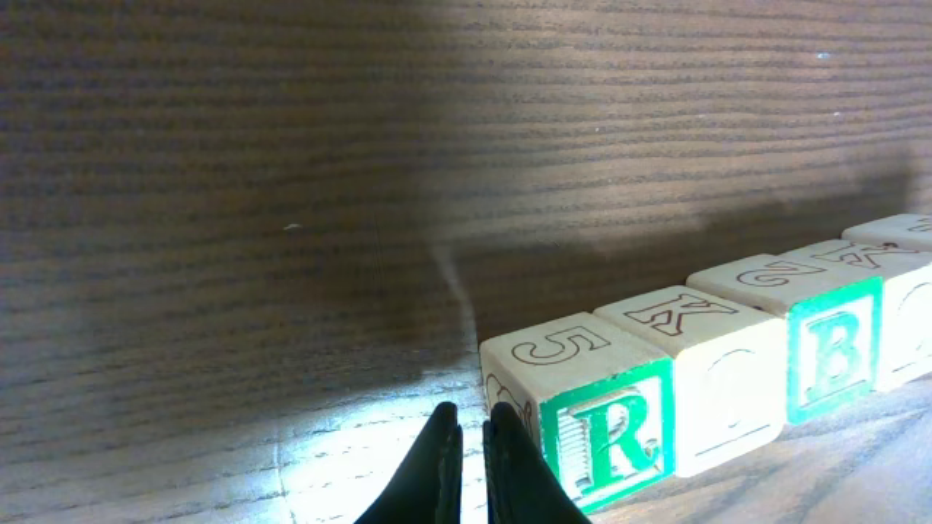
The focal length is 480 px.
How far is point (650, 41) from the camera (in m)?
0.11
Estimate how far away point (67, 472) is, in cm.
8.6
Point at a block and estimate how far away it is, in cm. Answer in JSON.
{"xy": [723, 339], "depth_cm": 9.5}
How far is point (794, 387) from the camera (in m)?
0.10
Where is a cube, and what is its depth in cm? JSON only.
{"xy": [826, 300], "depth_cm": 10.3}
